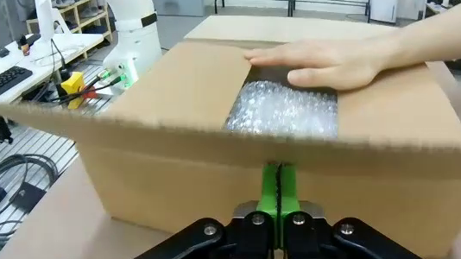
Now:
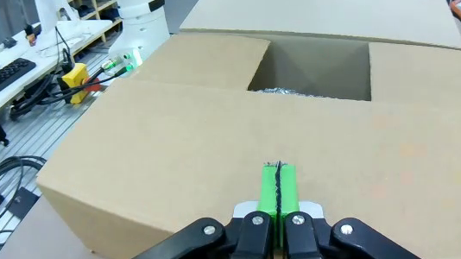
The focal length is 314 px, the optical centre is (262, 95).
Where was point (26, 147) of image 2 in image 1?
[27, 146]
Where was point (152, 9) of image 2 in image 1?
[144, 25]
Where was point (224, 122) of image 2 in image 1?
[228, 99]
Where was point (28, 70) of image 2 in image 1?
[26, 77]
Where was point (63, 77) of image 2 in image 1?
[62, 83]
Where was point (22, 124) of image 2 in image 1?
[22, 126]
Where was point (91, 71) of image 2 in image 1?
[86, 79]
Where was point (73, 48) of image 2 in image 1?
[68, 59]
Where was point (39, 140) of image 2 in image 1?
[39, 140]
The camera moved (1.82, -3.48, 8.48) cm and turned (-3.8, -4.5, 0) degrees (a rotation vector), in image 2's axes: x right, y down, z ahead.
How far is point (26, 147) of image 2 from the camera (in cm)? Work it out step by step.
Match in image 1: (27, 146)
Lens distortion: too large to triangulate
Estimated depth ~ 57.3 cm
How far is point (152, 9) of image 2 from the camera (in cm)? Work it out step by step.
Match in image 1: (144, 25)
Lens distortion: too large to triangulate
Estimated depth ~ 68.9 cm
